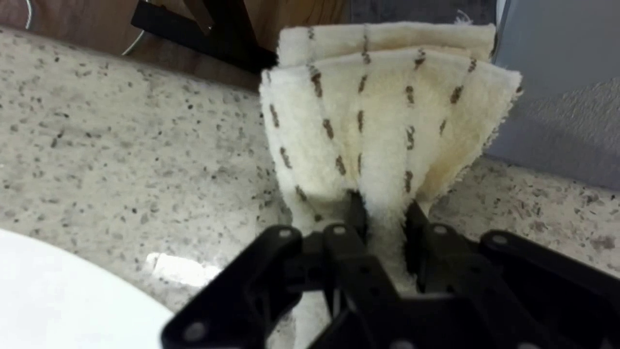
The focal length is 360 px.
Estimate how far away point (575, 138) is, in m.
0.445
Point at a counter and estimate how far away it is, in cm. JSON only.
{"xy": [121, 160], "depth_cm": 17.6}
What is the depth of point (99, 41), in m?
1.022
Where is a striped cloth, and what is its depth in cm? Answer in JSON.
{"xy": [387, 107], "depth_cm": 14.1}
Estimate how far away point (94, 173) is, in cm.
17.5
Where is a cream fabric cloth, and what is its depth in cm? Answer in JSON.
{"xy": [384, 125], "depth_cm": 14.2}
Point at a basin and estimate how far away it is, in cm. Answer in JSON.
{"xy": [58, 300], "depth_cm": 17.7}
